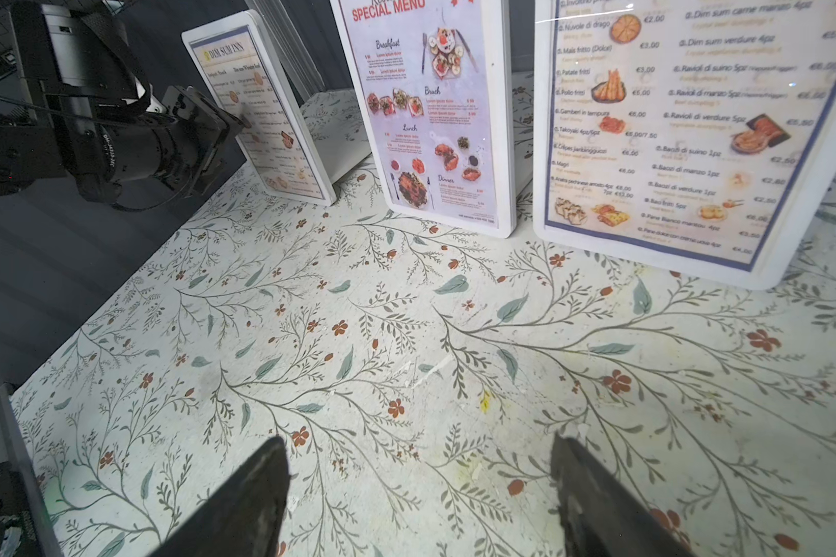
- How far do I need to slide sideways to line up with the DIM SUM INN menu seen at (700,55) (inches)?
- right by 6.0 in
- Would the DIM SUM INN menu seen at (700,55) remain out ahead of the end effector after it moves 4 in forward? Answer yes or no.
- yes
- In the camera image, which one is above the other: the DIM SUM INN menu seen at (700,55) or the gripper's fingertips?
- the DIM SUM INN menu seen at (700,55)
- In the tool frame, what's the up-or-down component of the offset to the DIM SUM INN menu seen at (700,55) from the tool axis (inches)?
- up by 3.9 in
